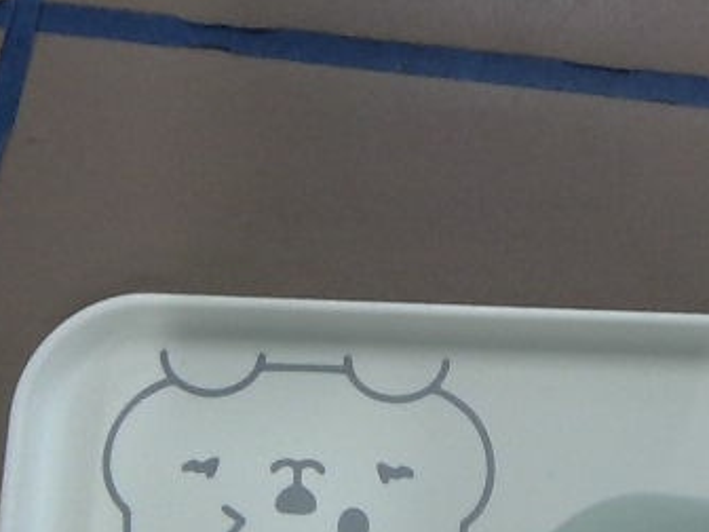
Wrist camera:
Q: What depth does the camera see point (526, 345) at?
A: Roughly 265 mm.
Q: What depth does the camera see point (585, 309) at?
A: Roughly 266 mm.
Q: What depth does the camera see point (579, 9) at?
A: Roughly 277 mm.
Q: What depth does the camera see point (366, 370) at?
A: Roughly 268 mm.
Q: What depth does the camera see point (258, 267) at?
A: Roughly 275 mm.
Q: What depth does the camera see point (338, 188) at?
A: Roughly 276 mm.
